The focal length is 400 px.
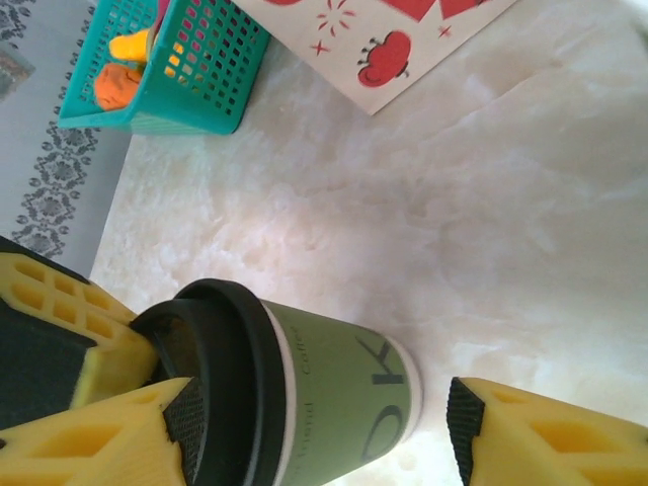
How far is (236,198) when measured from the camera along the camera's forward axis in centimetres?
37.1

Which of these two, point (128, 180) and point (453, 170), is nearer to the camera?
point (453, 170)

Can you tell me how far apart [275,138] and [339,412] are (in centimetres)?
26.6

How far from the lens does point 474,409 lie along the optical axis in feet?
0.259

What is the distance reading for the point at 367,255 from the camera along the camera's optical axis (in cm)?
24.7

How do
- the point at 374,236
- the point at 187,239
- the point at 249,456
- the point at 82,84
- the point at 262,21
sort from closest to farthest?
the point at 249,456
the point at 262,21
the point at 374,236
the point at 187,239
the point at 82,84

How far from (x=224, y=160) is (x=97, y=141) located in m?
0.389

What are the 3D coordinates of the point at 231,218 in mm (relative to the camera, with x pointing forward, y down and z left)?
(368, -27, 86)

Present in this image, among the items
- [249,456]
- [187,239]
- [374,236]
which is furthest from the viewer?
[187,239]

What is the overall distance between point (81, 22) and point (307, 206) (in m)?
0.608

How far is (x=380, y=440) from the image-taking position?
16.9 centimetres

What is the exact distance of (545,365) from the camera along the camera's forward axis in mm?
166

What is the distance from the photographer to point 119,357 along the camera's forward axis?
0.129 meters

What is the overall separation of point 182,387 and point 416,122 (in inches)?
8.40

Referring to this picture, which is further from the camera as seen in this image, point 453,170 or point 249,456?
point 453,170

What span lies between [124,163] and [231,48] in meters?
0.424

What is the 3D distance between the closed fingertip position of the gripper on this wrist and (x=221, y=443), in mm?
35

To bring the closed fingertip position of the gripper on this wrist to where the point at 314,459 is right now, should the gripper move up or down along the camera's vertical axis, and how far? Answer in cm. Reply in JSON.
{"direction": "down", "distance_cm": 3.4}

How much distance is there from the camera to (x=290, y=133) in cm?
33.8

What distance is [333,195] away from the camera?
0.924 ft

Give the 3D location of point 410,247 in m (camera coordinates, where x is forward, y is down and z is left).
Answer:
(0.227, 0.000, -0.049)

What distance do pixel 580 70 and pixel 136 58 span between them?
0.500m

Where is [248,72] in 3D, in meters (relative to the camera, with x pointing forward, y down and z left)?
(0.388, -0.171, 0.074)

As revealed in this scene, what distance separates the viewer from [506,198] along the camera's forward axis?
0.196 m

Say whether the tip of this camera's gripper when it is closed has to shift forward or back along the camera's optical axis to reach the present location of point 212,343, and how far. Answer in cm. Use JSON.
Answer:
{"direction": "forward", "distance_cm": 2.5}

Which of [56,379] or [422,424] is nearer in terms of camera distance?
[56,379]

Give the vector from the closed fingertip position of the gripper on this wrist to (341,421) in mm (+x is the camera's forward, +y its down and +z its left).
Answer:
(47, 27, -6)
